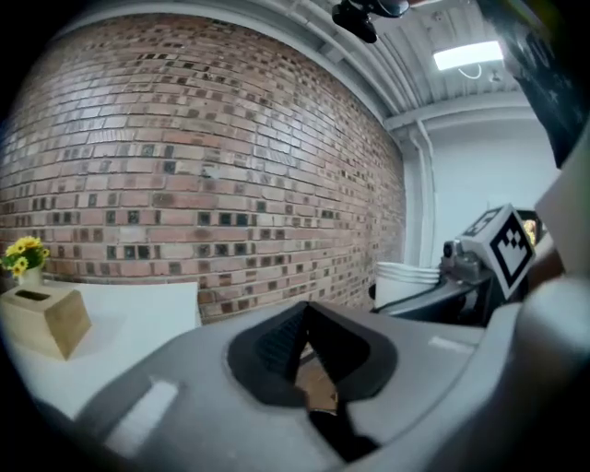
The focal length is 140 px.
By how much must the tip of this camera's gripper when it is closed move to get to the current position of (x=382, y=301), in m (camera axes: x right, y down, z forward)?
(0.072, 0.013, 0.006)

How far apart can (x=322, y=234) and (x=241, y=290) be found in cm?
49.0

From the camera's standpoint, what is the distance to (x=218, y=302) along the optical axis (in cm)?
45.8

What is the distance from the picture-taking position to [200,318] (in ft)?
1.356

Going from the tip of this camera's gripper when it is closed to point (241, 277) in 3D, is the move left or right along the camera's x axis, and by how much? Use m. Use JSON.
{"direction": "left", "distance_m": 0.241}

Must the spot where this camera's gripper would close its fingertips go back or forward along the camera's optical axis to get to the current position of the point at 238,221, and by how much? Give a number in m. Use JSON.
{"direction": "forward", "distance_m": 0.387}

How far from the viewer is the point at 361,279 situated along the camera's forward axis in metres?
1.069

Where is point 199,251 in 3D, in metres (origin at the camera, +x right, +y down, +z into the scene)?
(-0.350, 0.062, 0.420)

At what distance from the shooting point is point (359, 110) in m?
1.013

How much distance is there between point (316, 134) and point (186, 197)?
736mm

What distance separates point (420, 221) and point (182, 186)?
8.568 ft

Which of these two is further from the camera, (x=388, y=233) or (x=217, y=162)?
(x=388, y=233)

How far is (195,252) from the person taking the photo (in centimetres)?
41.2

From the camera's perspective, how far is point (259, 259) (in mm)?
555

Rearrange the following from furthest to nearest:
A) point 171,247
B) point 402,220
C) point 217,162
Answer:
point 402,220 > point 217,162 > point 171,247

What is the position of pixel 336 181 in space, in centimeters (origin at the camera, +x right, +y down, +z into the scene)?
(22.2, -32.6, 81.4)

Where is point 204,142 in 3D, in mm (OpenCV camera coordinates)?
(-350, -334, 393)

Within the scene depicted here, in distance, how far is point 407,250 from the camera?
6.088ft

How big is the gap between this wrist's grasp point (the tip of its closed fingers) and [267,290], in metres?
0.536

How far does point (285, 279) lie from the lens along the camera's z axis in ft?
2.081

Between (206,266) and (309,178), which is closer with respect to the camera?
(206,266)

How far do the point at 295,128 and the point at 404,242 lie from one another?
2175mm

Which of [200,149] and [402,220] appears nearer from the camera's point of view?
[200,149]

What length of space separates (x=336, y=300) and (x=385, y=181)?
1.303m

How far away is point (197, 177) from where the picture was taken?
1.308 feet

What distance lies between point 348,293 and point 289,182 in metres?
0.883

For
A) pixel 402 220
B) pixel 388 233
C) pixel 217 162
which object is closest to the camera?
pixel 217 162
